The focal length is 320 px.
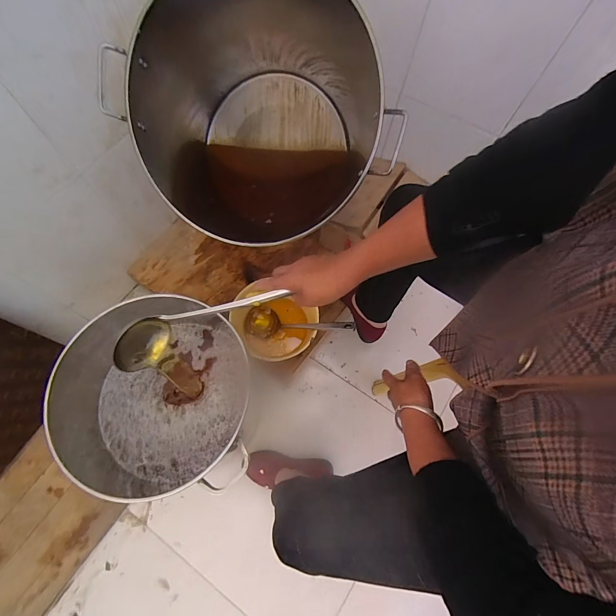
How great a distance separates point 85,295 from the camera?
818 millimetres

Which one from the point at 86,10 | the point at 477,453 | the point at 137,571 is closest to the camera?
the point at 477,453

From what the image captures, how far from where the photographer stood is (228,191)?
851 millimetres

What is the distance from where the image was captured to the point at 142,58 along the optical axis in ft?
1.749

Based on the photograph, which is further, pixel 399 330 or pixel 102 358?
pixel 399 330

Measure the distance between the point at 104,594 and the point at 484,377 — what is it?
971 millimetres

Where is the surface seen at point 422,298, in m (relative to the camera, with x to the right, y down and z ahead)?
(0.353, -0.026, 1.010)

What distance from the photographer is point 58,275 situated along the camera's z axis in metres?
0.735

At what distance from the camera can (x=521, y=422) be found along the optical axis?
0.695 ft

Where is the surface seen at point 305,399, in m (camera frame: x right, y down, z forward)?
(-0.010, 0.265, 0.892)

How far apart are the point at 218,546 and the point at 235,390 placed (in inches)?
16.26

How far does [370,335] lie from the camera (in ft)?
2.883

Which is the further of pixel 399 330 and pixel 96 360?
pixel 399 330

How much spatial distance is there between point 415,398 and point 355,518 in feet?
0.521

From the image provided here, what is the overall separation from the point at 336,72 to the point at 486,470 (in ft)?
3.193

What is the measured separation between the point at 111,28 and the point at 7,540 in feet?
3.763

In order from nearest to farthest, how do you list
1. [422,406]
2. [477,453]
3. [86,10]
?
[477,453]
[422,406]
[86,10]

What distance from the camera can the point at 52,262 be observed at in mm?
714

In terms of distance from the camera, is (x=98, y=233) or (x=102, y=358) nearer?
(x=102, y=358)

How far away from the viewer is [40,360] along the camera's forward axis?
28.95 inches

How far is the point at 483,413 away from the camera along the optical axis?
1.042ft

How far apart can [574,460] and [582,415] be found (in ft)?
0.081

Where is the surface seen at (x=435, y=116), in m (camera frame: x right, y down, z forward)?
(0.325, -0.488, 0.859)
